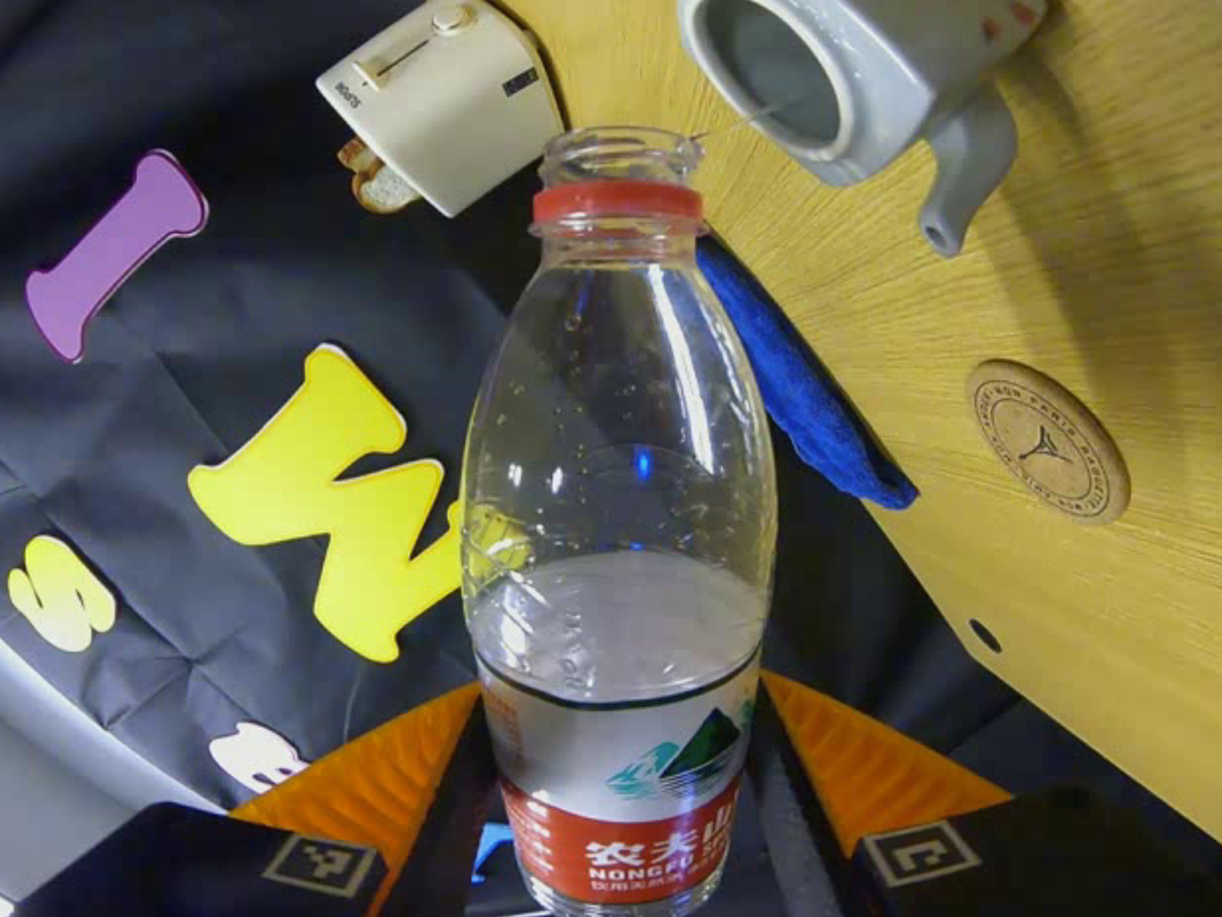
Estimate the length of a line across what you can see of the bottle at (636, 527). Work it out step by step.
Actual size ≈ 5.3 cm
Edges: (462, 527), (775, 527)
Size in pixels = 775 − 462 = 313 px
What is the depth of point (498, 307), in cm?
59.0
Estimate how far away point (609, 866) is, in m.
0.102
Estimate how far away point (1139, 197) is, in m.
0.117
